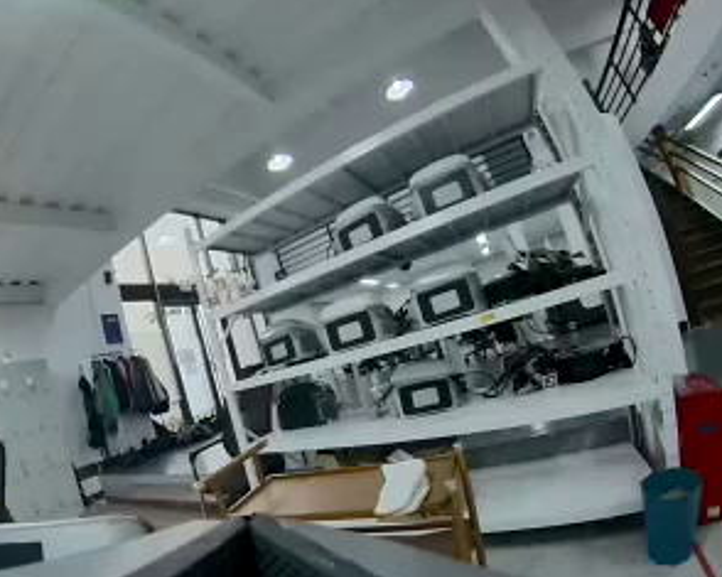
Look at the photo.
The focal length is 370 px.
Question: What's the camera depth reading for the spot at pixel (60, 430)?
[A] 1.43m
[B] 2.90m
Answer: [B] 2.90m

Question: Please tell me the depth of the rack at (367, 499) as seen from the camera.
[A] 0.86m
[B] 1.69m
[C] 3.31m
Answer: [A] 0.86m

Question: Which one is more in the foreground, the spot at pixel (399, 131) or the spot at pixel (291, 416)?
[A] the spot at pixel (399, 131)
[B] the spot at pixel (291, 416)
Answer: [A] the spot at pixel (399, 131)

Question: Is the spot at pixel (561, 440) more distant from the camera than 1m?
[A] Yes
[B] No
Answer: [A] Yes

Question: How far into the scene is the spot at pixel (283, 430), counting from the camera?
[A] 9.36m
[B] 5.63m
[C] 3.39m
[D] 2.04m
Answer: [D] 2.04m

